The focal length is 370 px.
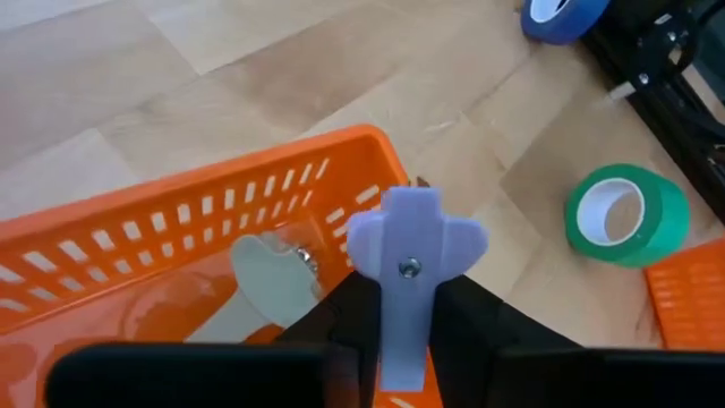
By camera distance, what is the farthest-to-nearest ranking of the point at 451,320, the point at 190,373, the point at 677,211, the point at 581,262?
the point at 581,262 > the point at 677,211 > the point at 451,320 > the point at 190,373

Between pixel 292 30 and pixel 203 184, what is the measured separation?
0.132 m

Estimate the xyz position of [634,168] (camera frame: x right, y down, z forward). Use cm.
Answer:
(16.2, -2.4, 21.9)

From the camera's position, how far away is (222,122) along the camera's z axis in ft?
0.545

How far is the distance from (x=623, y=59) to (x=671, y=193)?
16.3 centimetres

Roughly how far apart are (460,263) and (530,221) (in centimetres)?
17.0

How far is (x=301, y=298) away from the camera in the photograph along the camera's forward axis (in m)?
0.117

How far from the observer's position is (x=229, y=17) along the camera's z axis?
0.183 m

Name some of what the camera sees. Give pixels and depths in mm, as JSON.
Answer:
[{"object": "green tape roll", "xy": [625, 215], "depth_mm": 218}, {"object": "blue tape roll", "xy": [561, 17], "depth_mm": 267}, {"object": "pale lavender staple remover", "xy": [410, 255], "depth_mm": 87}]

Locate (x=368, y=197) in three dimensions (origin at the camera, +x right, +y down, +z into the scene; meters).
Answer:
(0.001, -0.004, 0.140)

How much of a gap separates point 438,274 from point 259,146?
11.5 centimetres

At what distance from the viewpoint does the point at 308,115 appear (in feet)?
0.613

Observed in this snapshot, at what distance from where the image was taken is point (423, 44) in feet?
0.786

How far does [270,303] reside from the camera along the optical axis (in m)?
0.114

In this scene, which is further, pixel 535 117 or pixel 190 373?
pixel 535 117

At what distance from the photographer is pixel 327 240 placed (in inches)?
6.55

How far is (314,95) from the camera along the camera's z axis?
0.192 metres

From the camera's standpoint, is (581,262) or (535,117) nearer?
(581,262)
